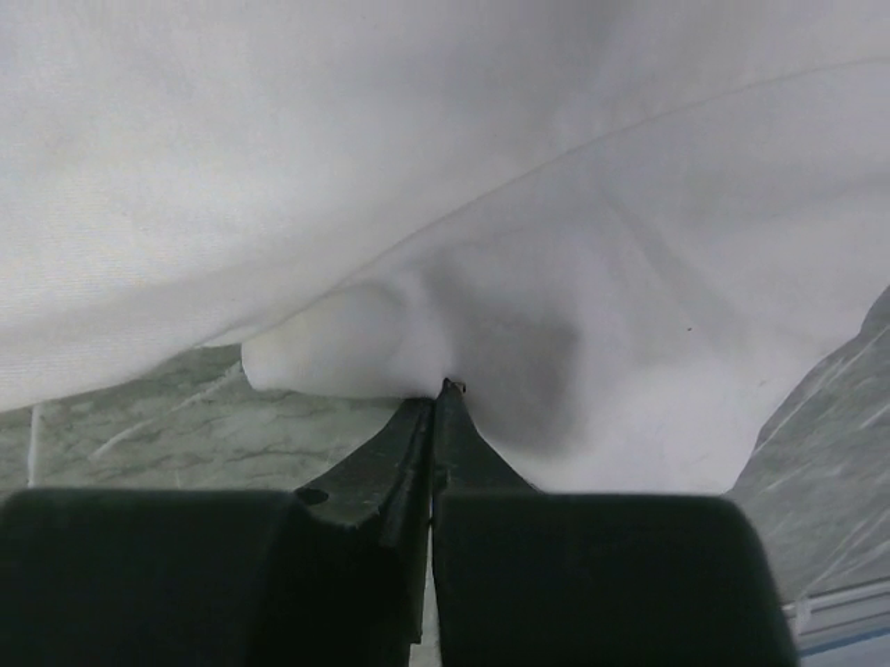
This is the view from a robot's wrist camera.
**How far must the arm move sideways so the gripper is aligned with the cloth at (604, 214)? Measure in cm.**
Right: 4 centimeters

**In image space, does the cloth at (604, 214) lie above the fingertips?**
Yes

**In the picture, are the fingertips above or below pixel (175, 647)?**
Above

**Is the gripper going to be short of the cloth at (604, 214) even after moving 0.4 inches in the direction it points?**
Yes

